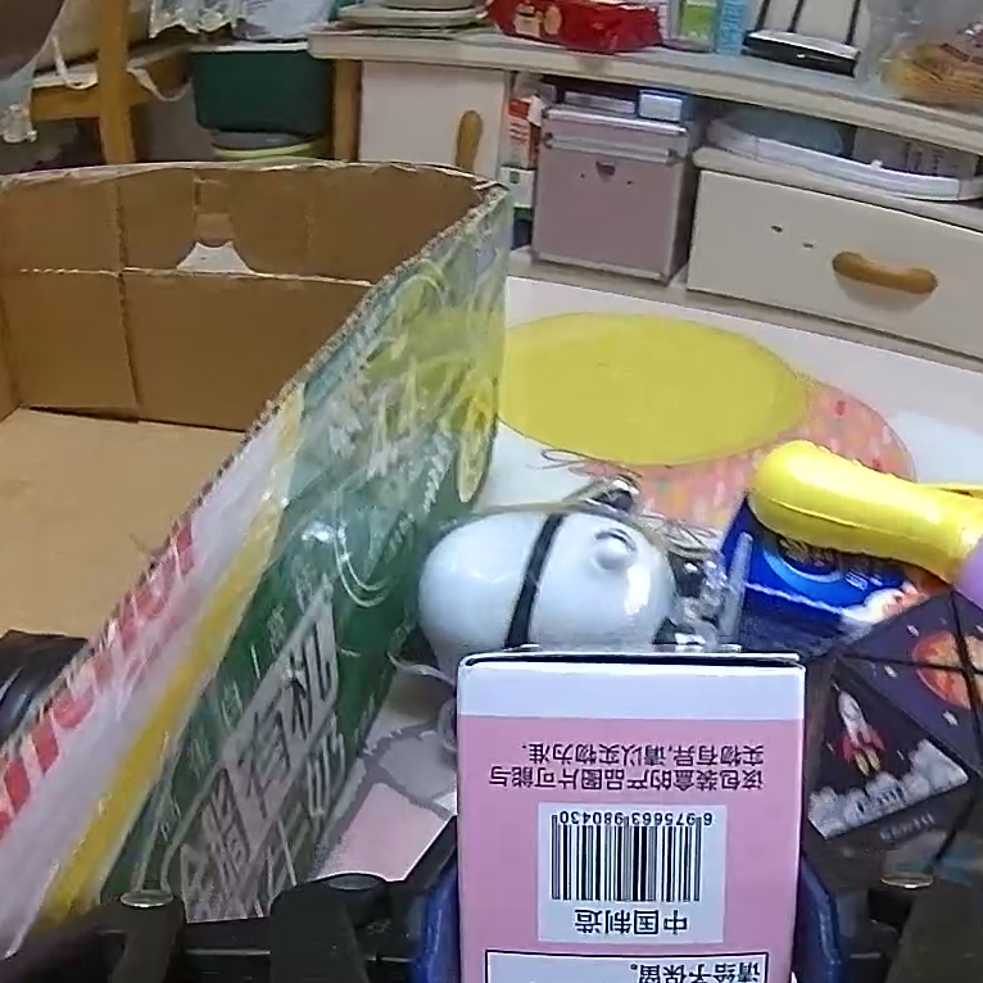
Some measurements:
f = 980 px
With the yellow-purple toy located at x=941, y=526 as the destination, does the barcode travel closer to the camera or farther from the camera? Answer: farther
Looking at the picture, would you say the barcode is left or right of the yellow-purple toy located at x=941, y=526? Answer: left
Direction check: does moving the white round toy located at x=544, y=578 to the open cardboard box located at x=82, y=307 mean going left or right in the image? Answer: left
Using the barcode as the anchor, say whether the dark folding cube located at x=941, y=744 is right or left of it in the image. Answer: right
To get the barcode over to the white round toy located at x=544, y=578, would it have to move closer to the camera or farther from the camera? Answer: farther
